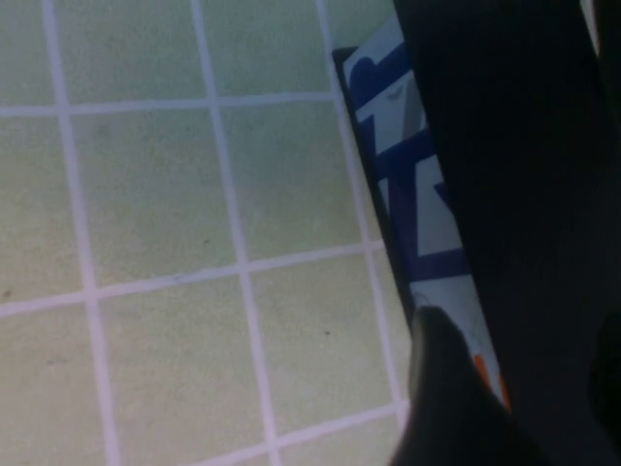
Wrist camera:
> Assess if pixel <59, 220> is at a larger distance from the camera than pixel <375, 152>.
nope
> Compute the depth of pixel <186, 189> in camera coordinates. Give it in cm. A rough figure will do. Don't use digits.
sixteen centimetres
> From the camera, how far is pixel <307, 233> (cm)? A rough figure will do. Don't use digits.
seventeen centimetres
